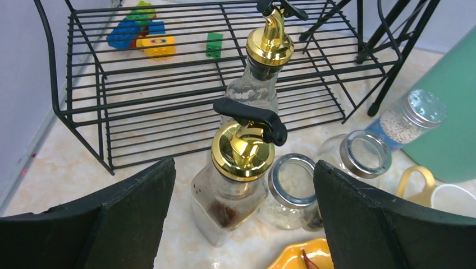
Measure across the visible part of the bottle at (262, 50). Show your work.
Physical size ≈ 3.2 cm
Edge pixels: (245, 45), (288, 59)
Apparent size = √((288 - 245)² + (59 - 45)²) = 45 px
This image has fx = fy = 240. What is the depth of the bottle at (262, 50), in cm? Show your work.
Depth = focal length × physical size / apparent size = 240 × 3.2 / 45 = 17.1 cm
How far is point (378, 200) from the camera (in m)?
0.084
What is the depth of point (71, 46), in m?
0.304
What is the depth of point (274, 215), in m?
0.322
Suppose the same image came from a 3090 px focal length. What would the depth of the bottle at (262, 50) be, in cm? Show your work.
Depth = focal length × physical size / apparent size = 3090 × 3.2 / 45 = 219.7 cm
